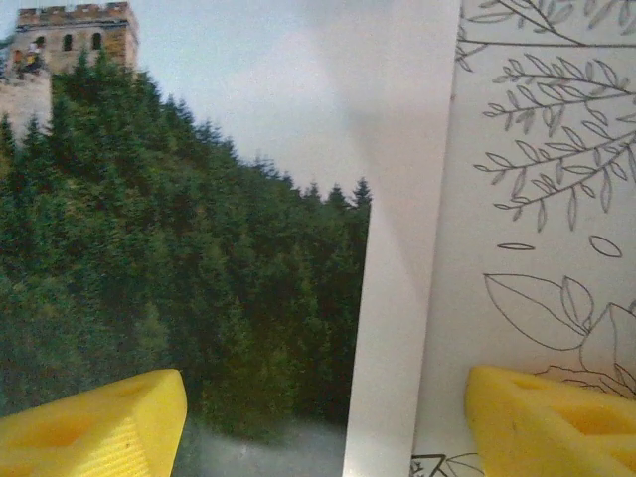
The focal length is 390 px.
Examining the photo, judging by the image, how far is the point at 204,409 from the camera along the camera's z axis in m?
0.106

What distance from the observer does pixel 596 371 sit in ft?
0.290

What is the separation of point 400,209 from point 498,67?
0.041 metres

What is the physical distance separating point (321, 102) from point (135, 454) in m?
0.087

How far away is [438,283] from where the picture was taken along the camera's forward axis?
95 millimetres

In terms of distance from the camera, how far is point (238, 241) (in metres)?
0.104

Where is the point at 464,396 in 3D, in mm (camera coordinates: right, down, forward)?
(35, 39, 94)

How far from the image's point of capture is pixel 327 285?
100mm

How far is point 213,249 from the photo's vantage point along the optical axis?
0.106 meters

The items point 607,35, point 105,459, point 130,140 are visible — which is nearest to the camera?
point 105,459

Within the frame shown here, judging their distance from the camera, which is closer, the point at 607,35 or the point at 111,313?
the point at 607,35

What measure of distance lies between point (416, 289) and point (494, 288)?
18 mm

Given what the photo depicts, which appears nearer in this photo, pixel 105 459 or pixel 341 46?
pixel 105 459

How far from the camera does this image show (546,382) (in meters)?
0.079

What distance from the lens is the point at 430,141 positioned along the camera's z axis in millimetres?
95

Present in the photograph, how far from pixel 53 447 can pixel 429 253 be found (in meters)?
0.083

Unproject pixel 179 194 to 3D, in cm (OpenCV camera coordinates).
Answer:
(-3.9, -1.2, 10.8)
